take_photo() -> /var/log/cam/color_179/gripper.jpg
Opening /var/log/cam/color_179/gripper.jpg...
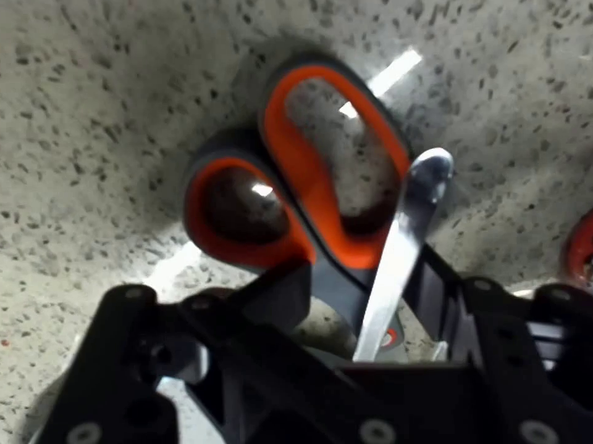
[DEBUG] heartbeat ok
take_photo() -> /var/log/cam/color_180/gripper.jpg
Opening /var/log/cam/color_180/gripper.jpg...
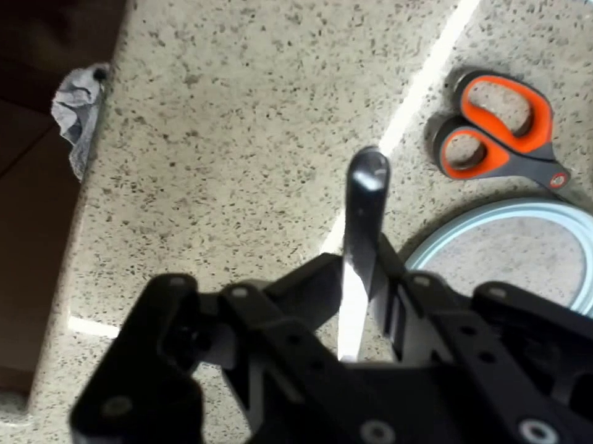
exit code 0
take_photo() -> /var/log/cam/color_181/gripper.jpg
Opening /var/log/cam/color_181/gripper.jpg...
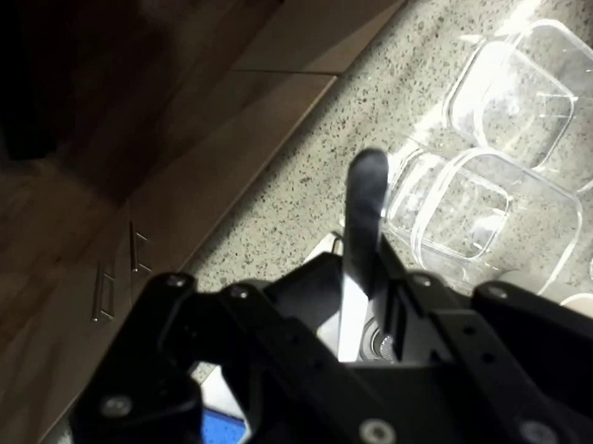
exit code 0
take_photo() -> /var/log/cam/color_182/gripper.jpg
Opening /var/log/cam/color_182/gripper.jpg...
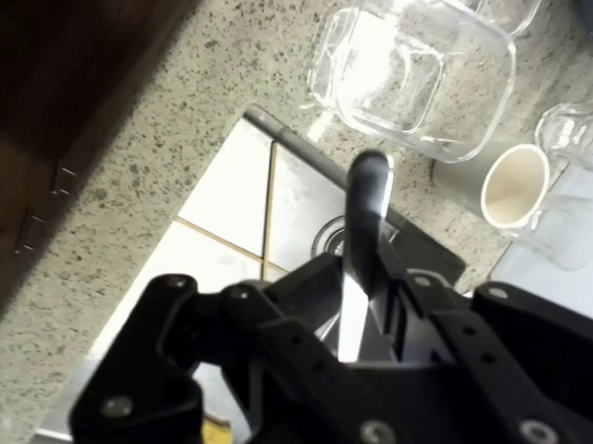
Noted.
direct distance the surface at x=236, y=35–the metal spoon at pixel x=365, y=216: 32 cm
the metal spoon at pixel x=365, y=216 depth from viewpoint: 14 cm
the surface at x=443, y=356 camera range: 10 cm
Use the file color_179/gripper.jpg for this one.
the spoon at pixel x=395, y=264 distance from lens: 15 cm
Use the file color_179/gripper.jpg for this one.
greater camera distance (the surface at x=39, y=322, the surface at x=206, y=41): the surface at x=39, y=322
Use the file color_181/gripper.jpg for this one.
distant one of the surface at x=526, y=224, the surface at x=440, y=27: the surface at x=526, y=224
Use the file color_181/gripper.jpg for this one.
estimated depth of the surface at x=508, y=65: 49 cm
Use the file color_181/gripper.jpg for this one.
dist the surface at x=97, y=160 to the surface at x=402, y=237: 90 cm
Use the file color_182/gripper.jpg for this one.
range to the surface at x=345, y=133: 49 cm
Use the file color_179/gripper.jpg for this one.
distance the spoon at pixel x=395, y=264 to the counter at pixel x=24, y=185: 12 cm
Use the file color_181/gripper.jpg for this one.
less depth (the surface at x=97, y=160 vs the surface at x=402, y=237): the surface at x=402, y=237
